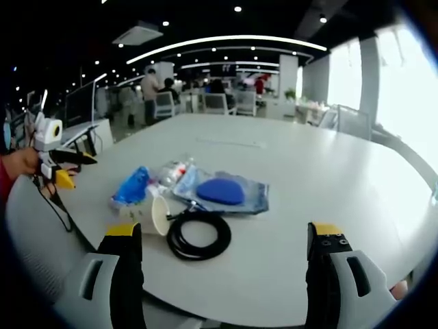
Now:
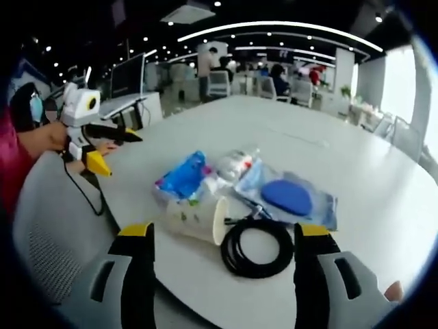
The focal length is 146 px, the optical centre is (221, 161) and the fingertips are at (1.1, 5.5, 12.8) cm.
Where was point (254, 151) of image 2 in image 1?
[187, 160]
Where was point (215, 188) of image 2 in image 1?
[157, 194]
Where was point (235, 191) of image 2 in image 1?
[174, 194]
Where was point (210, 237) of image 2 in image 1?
[153, 227]
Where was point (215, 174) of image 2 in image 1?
[157, 183]
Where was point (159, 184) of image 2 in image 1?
[114, 196]
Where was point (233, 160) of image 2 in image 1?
[170, 169]
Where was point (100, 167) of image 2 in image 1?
[67, 182]
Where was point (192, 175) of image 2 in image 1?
[139, 187]
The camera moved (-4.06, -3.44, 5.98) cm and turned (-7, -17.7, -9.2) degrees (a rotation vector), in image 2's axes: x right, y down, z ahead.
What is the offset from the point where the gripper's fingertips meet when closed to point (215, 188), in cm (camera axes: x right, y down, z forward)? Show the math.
In image 1: (157, 194)
Lens distortion: small
Without the rotation = (157, 194) rotated by (7, 17.7, 9.2) degrees = (204, 168)
Parallax in y = 168 - 188 = -20 px
Pixels from centre = 168 - 161 = 7 px
Depth = (focal length * move down - pixels from centre * move ahead) / parallax = (146 * (-3.44) - 7 * 5.98) / (-20) = (-502.24 - 41.86) / (-20) = -544.1 / (-20) = 27.2 cm
Right of the camera = (x - centre x) * depth / focal length = (215 - 221) * 27.2 / 146 = -1.1 cm
Down from the camera = (y - centre y) * depth / focal length = (188 - 161) * 27.2 / 146 = 5.0 cm
From the fingertips = (right, down, depth) - fingertips = (-1.1, 5.0, 27.2) - (1.1, 5.5, 12.8) = (-2.2, -0.5, 14.4) cm
Between the fingers? no
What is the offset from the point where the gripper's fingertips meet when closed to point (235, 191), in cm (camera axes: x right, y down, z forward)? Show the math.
In image 1: (174, 194)
Lens distortion: small
Without the rotation = (174, 194) rotated by (7, 17.7, 9.2) degrees = (218, 171)
Parallax in y = 171 - 191 = -20 px
Pixels from centre = 171 - 161 = 10 px
Depth = (focal length * move down - pixels from centre * move ahead) / parallax = (146 * (-3.44) - 10 * 5.98) / (-20) = (-502.24 - 59.8) / (-20) = -562.04 / (-20) = 28.1 cm
Right of the camera = (x - centre x) * depth / focal length = (235 - 221) * 28.1 / 146 = 2.7 cm
Down from the camera = (y - centre y) * depth / focal length = (191 - 161) * 28.1 / 146 = 5.8 cm
From the fingertips = (right, down, depth) - fingertips = (2.7, 5.8, 28.1) - (1.1, 5.5, 12.8) = (1.6, 0.3, 15.3) cm
Between the fingers? no
